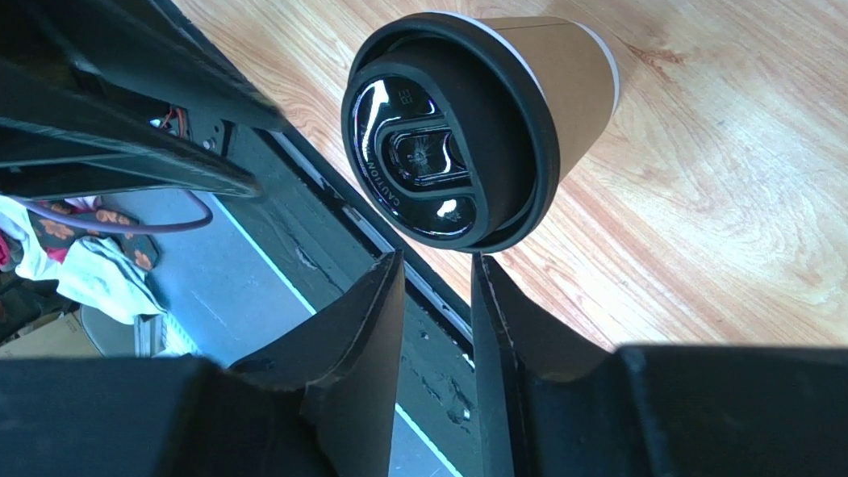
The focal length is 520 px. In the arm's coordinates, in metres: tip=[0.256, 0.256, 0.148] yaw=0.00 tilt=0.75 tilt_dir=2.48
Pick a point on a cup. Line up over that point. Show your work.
Cup: pixel (481, 97)
Spot straight below the gripper: (482, 228)
Gap right in the image ≈ -0.005 m
Gap up in the image ≈ 0.041 m
Image right, in the arm's axes = (cos(yaw), sin(yaw)) = (cos(0.00), sin(0.00)) = (1.000, 0.000)
Image up, in the arm's axes = (-sin(yaw), cos(yaw)) = (0.000, 1.000)
Move = gap right × image right + gap up × image up = -0.005 × (1.000, 0.000) + 0.041 × (0.000, 1.000) = (-0.005, 0.041) m
Goal = tip + move = (0.256, 0.256) + (-0.005, 0.041) = (0.251, 0.297) m
Length of the move = √((-0.005)² + 0.041²) = 0.041 m
Lined up already (within 0.02 m)? 0.041 ≥ 0.02, so no
